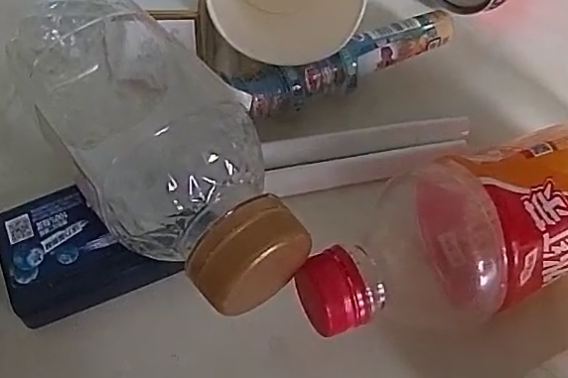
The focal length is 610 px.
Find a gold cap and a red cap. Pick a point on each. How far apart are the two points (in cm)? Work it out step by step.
Gold cap: at (248, 256), depth ≈ 18.3 cm
Red cap: at (336, 291), depth ≈ 20.1 cm
Gap across the image ≈ 3.2 cm
Depth gap = 20.1 - 18.3 = 1.8 cm
Distance = sqrt(gap across the image^2 + depth gap^2) = sqrt(3.2^2 + 1.8^2) = 3.7 cm
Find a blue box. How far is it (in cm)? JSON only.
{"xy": [60, 256], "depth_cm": 23.4}
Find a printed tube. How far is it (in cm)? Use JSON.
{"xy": [339, 63], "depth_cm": 27.3}
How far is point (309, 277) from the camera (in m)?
0.20
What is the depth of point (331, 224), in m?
0.27
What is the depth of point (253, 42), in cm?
25.6
